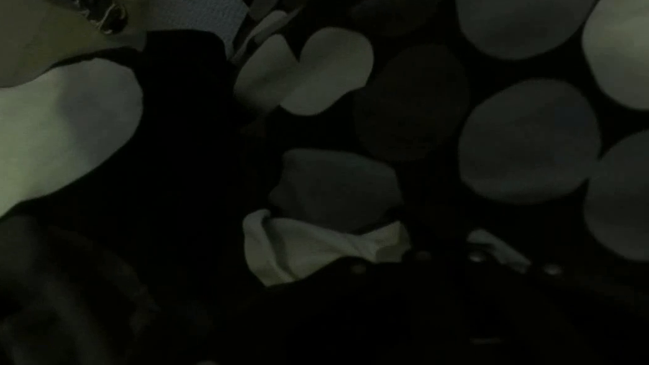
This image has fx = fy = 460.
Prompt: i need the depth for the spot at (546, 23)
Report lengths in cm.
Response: I'd say 18.8 cm.

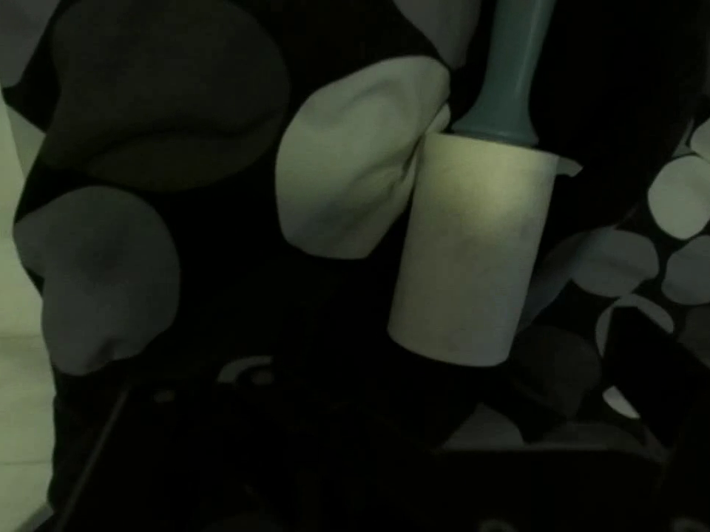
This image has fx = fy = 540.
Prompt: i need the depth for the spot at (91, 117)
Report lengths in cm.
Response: I'd say 21.9 cm.

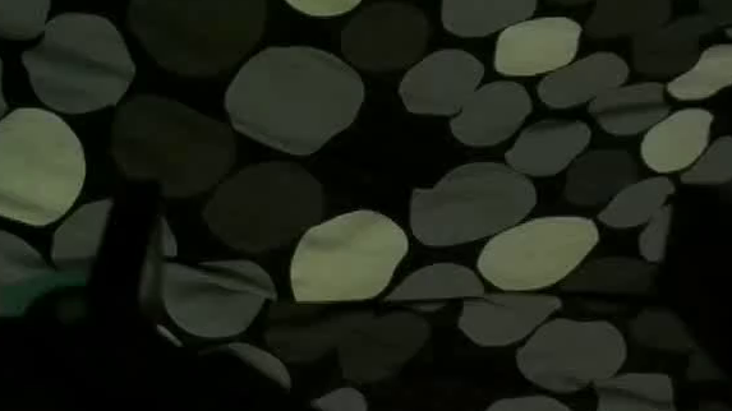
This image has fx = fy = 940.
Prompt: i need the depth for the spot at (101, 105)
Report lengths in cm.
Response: I'd say 58.2 cm.

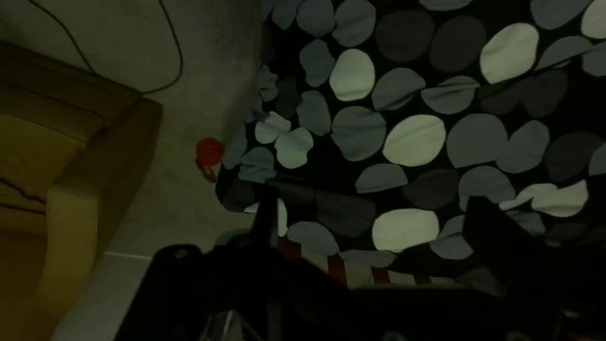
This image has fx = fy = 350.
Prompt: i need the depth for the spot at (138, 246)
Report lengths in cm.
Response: I'd say 172.5 cm.

